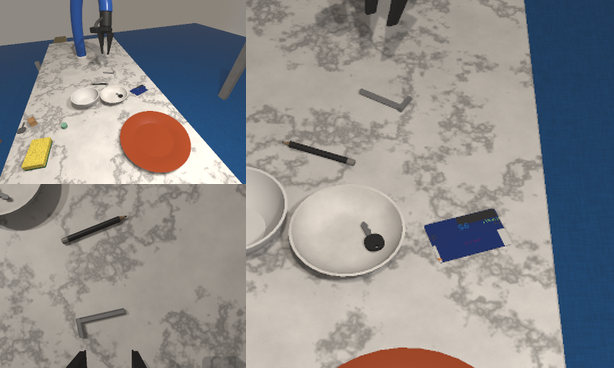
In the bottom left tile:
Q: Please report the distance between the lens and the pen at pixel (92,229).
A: 0.235 meters.
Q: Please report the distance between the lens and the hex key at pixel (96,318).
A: 0.215 meters.
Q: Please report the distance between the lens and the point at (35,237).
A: 0.243 meters.
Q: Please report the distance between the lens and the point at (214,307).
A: 0.221 meters.
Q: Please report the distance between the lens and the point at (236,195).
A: 0.246 meters.
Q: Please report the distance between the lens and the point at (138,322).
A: 0.220 meters.
